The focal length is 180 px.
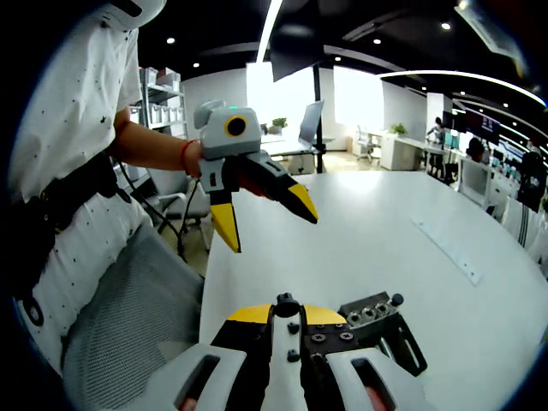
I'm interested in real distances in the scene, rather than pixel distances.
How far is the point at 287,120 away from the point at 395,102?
3848 mm

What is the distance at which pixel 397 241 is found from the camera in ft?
1.278

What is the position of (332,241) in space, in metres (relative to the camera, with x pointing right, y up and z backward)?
(0.117, -0.056, -0.411)

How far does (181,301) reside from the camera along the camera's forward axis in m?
0.260

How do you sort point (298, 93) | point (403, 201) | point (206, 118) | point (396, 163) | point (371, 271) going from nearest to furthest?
point (206, 118) < point (371, 271) < point (403, 201) < point (396, 163) < point (298, 93)

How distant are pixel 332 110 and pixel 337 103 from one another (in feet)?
0.842

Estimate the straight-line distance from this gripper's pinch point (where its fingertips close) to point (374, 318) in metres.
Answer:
0.159

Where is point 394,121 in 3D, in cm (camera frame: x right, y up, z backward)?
(339.0, 293.9, -416.6)

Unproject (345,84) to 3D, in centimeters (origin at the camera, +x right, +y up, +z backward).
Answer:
(166.6, 353.7, -363.4)

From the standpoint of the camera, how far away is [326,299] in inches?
11.08

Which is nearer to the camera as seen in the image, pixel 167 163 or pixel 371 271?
pixel 167 163

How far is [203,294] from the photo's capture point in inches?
11.55

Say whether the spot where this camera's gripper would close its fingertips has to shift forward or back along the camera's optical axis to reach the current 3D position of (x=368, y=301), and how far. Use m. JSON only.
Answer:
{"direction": "forward", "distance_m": 0.095}

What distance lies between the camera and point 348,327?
2.96 inches

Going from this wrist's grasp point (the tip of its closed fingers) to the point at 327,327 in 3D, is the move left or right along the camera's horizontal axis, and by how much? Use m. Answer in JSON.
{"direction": "right", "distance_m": 0.019}

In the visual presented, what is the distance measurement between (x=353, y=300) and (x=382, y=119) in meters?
5.647

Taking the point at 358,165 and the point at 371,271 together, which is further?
the point at 358,165

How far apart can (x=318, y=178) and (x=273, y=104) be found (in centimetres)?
384.9

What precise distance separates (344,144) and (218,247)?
196.46 inches

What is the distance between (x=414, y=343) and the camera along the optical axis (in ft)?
0.563

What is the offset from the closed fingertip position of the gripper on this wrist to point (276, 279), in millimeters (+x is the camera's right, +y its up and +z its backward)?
(-14, -54, -201)

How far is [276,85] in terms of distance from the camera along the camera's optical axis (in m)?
3.426

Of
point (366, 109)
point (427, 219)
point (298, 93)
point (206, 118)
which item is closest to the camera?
point (206, 118)

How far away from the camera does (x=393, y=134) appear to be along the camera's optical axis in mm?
3365

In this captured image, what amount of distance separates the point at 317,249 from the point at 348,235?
0.094 m

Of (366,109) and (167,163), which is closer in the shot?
(167,163)

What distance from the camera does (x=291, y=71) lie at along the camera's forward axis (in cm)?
72.3
